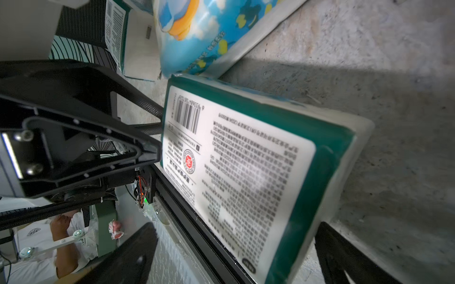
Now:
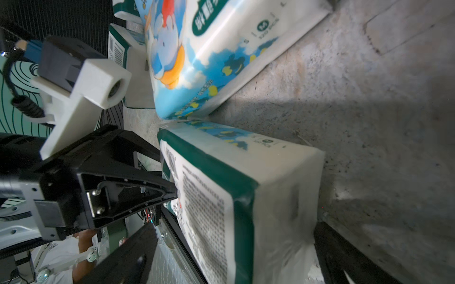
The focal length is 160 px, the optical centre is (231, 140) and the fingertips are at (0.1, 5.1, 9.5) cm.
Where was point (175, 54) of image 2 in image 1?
[187, 0]
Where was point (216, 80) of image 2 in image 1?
[228, 33]
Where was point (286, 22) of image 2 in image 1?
out of view
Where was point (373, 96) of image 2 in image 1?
[386, 47]
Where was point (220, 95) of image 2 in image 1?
[229, 55]
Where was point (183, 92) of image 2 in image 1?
[193, 43]
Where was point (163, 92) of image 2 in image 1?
[171, 45]
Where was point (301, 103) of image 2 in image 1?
[312, 61]
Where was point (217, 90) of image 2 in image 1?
[227, 47]
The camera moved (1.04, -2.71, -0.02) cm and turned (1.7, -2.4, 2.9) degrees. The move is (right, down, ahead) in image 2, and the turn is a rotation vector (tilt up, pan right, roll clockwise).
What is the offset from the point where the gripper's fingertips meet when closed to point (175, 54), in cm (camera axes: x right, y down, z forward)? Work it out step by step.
Same point in image 1: (187, 0)
Lens distortion: small
Corrected for the turn = (187, 0) rotated by (-1.7, 2.4, -2.9) degrees = (188, 12)
Disparity in y = 12 - 54 = -42 px
Pixels from centre = 12 - 140 = -128 px
Depth = (focal length · move down - pixels from centre · move ahead) / disparity = (160 · (-2.71) - (-128) · (-0.02)) / (-42) = (-433.6 - 2.56) / (-42) = -436.16 / (-42) = 10.4 cm
Right of the camera ≈ -3.7 cm
Down from the camera ≈ -5.2 cm
From the fingertips = (right, down, depth) - fingertips = (-3.7, -5.2, 10.4) - (0.1, 5.1, 9.5) = (-3.8, -10.3, 0.9) cm
Is that point where the fingertips would close? no
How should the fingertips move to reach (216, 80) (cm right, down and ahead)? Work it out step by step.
Same point in image 1: (228, 33)
Lens distortion: small
Corrected for the turn = (228, 33) rotated by (-1.7, 2.4, -2.9) degrees = (230, 40)
Disparity in y = 40 - 80 = -40 px
Pixels from centre = 40 - 140 = -100 px
Depth = (focal length · move down - pixels from centre · move ahead) / disparity = (160 · (-2.71) - (-100) · (-0.02)) / (-40) = (-433.6 - 2) / (-40) = -435.6 / (-40) = 10.9 cm
Right of the camera ≈ -1.0 cm
Down from the camera ≈ -3.8 cm
From the fingertips = (right, down, depth) - fingertips = (-1.0, -3.8, 10.9) - (0.1, 5.1, 9.5) = (-1.1, -8.9, 1.4) cm
Is that point where the fingertips would close? no
